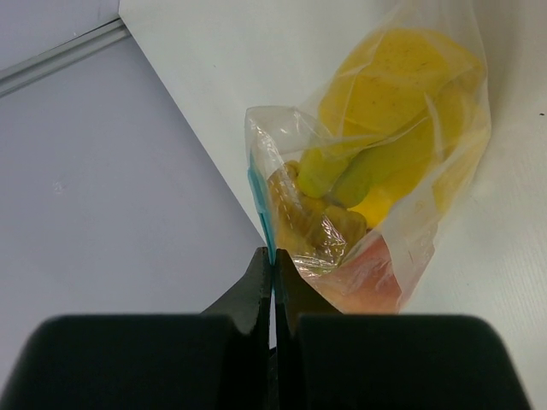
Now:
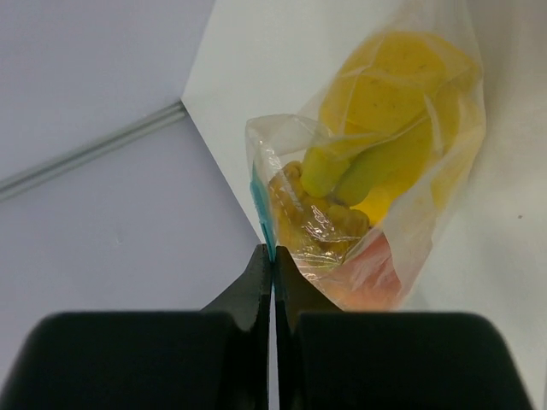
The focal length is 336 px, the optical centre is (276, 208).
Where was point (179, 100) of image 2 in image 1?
[117, 15]
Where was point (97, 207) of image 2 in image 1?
[31, 148]
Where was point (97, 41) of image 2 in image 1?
out of view
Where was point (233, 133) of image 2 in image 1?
[184, 50]
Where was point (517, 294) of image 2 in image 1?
[518, 213]
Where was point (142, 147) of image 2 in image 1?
[78, 75]
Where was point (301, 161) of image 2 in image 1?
moved
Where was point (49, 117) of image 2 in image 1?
out of view
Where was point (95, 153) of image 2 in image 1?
[18, 82]
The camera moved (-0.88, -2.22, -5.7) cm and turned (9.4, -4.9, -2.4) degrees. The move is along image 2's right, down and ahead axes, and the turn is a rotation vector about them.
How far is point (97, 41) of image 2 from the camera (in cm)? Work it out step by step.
Match in image 1: out of view, so can't triangulate
Depth by eye ≈ 37.0 cm
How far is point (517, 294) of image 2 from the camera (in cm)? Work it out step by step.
Match in image 1: (518, 213)
Lens distortion: small
Without the rotation = (518, 213) rotated by (-9.4, 4.9, 2.4) degrees = (568, 283)
Disparity in x = 568 - 517 = 51 px
Pixels from centre = 568 - 276 = 292 px
Depth = (focal length × move right - pixels from centre × move ahead) / disparity = (336 × (-0.88) - 292 × (-5.7)) / 51 = (-295.68 - (-1664.4)) / 51 = 1368.72 / 51 = 26.8 cm
